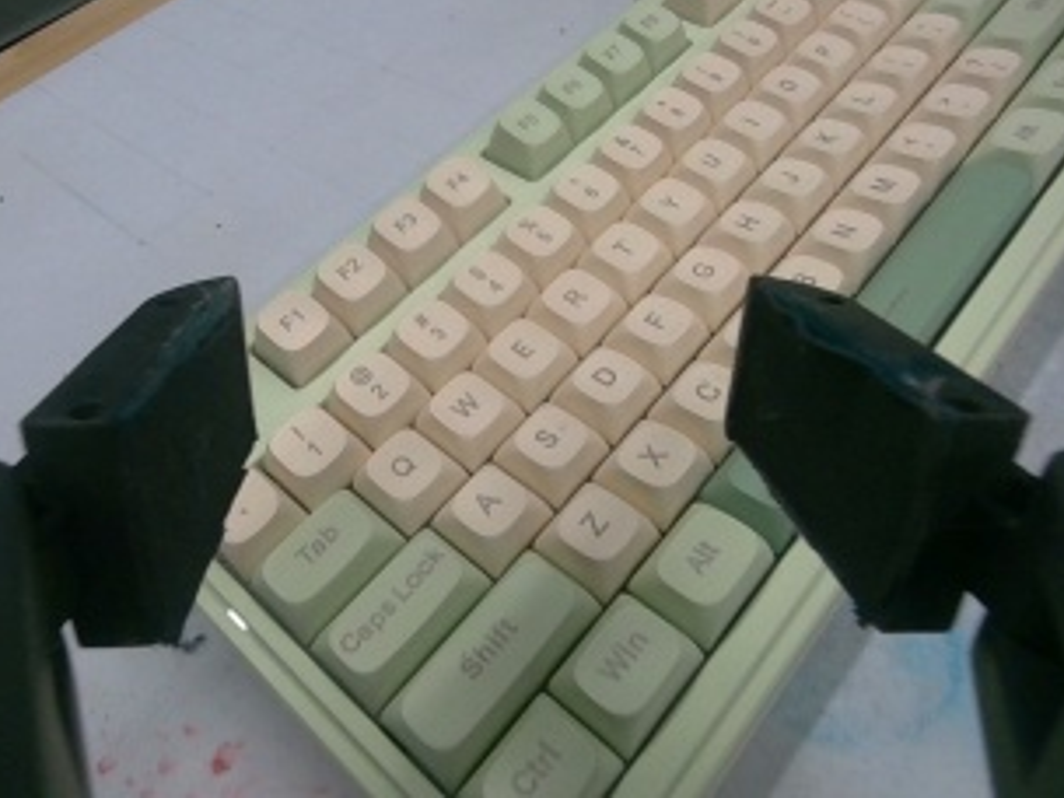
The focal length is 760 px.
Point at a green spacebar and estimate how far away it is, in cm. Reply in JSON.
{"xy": [950, 246], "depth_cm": 16.9}
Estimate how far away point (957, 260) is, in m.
0.17
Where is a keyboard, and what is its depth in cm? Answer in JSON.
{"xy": [519, 593], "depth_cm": 13.7}
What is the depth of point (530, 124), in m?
0.20
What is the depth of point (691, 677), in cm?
13.2
